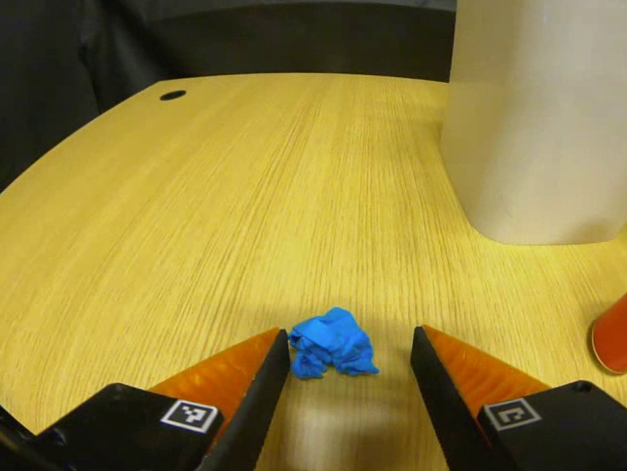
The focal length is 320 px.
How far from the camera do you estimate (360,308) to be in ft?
0.585

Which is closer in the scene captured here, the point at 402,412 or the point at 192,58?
the point at 402,412

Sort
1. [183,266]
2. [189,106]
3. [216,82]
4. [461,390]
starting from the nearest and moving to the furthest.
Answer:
1. [461,390]
2. [183,266]
3. [189,106]
4. [216,82]

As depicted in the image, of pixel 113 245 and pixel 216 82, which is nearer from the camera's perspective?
pixel 113 245

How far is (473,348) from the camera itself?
0.117 m

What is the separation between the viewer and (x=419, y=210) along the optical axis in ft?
0.790

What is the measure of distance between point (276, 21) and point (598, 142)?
60.2 centimetres

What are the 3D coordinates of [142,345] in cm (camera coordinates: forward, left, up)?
(15.9, 10.6, -7.7)

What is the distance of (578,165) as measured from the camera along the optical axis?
5.92 inches

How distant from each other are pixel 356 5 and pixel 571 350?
661mm

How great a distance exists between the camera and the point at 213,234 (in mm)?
226

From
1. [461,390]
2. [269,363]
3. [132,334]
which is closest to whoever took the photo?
[461,390]

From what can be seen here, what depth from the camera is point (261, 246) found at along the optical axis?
21.8cm

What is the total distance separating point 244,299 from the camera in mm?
185

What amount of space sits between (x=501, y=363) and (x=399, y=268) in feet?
0.348

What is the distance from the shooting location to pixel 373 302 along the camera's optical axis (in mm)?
181

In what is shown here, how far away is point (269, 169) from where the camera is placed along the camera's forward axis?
0.947 feet

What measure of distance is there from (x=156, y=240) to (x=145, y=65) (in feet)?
2.151

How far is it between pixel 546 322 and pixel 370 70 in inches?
23.05

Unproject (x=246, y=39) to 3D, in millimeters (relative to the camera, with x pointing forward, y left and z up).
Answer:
(515, 155, 450)

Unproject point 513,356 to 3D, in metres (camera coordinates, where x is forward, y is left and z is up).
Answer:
(0.143, -0.113, -0.085)

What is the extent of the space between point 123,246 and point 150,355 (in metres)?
0.108

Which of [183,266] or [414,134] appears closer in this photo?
[183,266]
